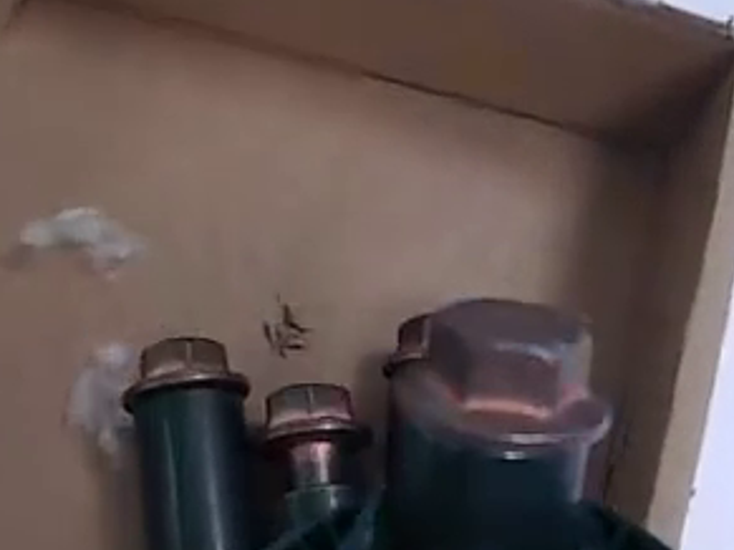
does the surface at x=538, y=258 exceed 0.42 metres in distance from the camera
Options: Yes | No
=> No
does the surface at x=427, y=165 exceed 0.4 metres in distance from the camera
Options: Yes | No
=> No
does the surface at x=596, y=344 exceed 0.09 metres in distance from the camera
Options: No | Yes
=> Yes
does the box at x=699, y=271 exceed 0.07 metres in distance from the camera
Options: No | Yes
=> Yes
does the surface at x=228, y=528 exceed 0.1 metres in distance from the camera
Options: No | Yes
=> Yes
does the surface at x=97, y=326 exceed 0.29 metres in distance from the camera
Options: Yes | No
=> No
